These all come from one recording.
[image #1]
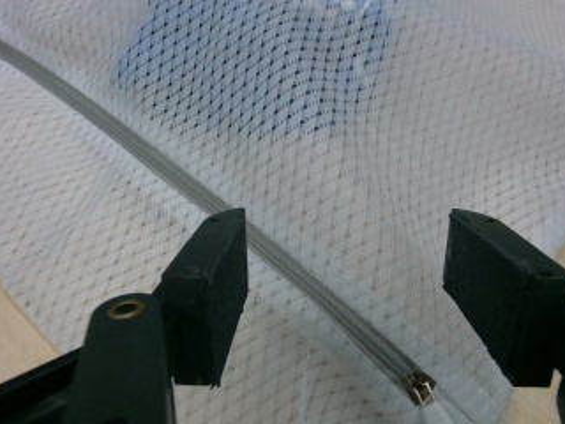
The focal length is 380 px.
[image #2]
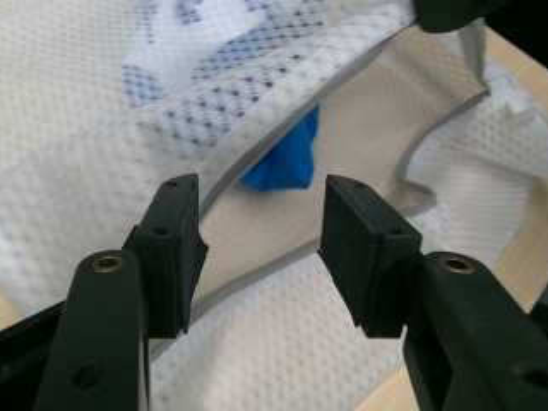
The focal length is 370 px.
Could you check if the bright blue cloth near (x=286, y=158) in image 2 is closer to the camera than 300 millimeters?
Yes.
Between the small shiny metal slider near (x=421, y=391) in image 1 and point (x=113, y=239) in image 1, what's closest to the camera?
small shiny metal slider near (x=421, y=391) in image 1
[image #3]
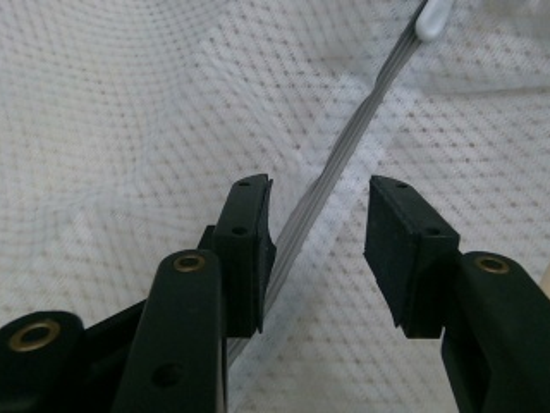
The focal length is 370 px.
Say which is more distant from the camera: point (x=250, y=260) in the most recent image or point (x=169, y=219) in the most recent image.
point (x=169, y=219) in the most recent image
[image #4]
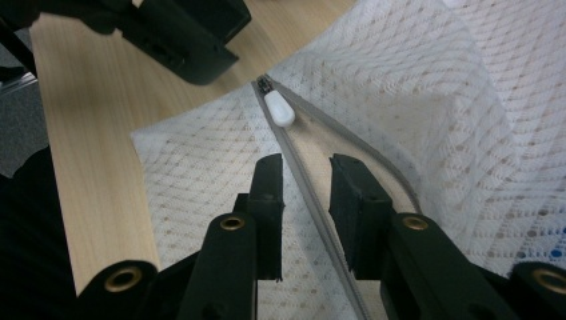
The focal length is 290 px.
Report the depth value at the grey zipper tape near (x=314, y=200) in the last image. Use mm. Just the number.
130
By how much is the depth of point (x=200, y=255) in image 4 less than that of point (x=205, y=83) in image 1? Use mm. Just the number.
141
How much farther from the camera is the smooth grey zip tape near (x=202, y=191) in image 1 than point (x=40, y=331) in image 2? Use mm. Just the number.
133
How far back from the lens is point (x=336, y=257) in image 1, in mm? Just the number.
172
